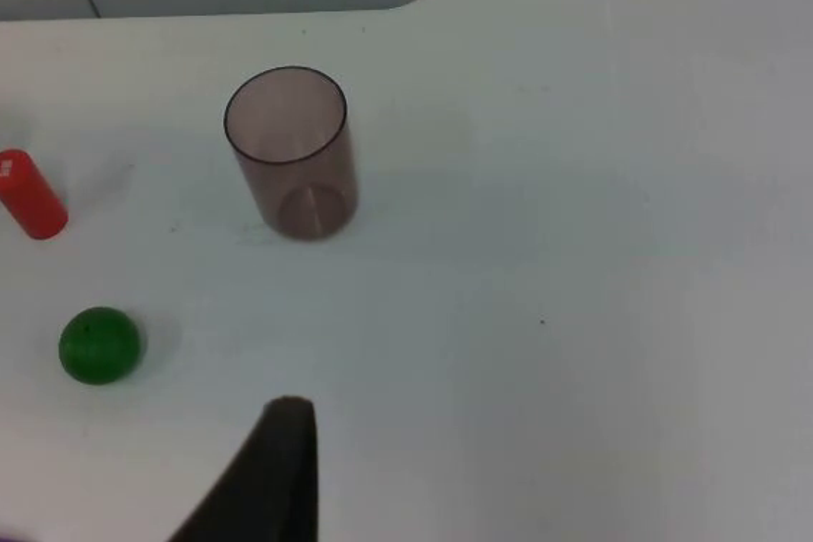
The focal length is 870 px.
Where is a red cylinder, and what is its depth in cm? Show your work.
Location: (13, 176)
Edge pixels: (7, 209), (44, 180)
Size in pixels = sqrt((44 - 7)**2 + (209 - 180)**2) = 47 px
Physical size ~ 2.9 cm
Distance from the camera = focal length * physical size / size in pixels = 870 * 2.9 / 47 = 53.7 cm
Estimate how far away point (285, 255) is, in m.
0.552
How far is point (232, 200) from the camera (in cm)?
58.0
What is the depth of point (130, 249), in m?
0.568
